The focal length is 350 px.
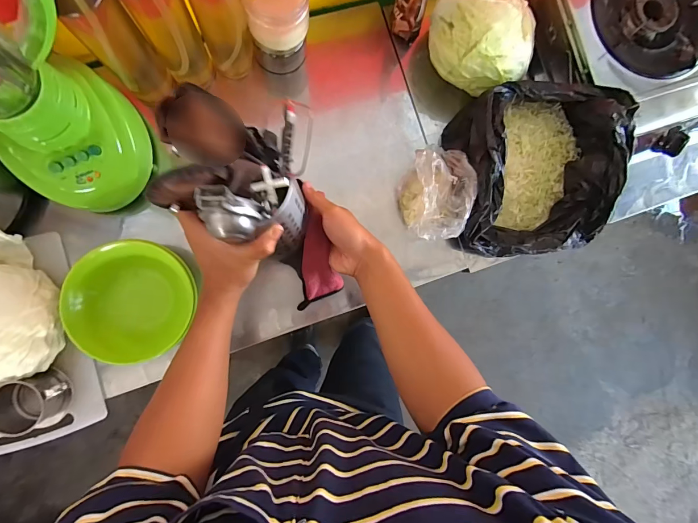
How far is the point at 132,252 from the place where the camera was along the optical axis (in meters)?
0.51

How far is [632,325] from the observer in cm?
147.9

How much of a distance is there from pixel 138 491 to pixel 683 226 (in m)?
2.09

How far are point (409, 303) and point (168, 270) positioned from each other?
37.1 centimetres

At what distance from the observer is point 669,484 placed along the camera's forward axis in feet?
4.89

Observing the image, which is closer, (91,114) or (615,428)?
(91,114)

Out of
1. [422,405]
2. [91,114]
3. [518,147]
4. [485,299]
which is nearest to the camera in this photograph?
[422,405]

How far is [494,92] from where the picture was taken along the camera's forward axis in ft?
1.73

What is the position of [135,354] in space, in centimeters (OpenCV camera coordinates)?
(-31.8, 13.8, 51.9)

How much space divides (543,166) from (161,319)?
677 millimetres

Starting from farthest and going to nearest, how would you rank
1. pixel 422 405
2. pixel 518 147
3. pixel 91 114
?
pixel 518 147, pixel 91 114, pixel 422 405

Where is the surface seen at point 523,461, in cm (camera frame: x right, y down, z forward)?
(14.5, 16.7, 29.0)

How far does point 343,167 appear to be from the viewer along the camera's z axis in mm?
602

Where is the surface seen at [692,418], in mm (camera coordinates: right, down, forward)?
(1488, 679, 1513)

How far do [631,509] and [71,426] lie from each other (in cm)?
200.1

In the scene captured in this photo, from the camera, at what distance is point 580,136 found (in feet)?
1.89

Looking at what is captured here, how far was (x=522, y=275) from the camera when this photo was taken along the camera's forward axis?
55.52 inches

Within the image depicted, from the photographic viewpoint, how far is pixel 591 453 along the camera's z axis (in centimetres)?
145.3

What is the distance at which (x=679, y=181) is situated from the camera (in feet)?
2.18

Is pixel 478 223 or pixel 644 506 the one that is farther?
pixel 644 506

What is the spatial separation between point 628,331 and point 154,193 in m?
1.82

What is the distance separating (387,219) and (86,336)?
48.8 cm

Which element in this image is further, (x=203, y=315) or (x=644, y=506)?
(x=644, y=506)
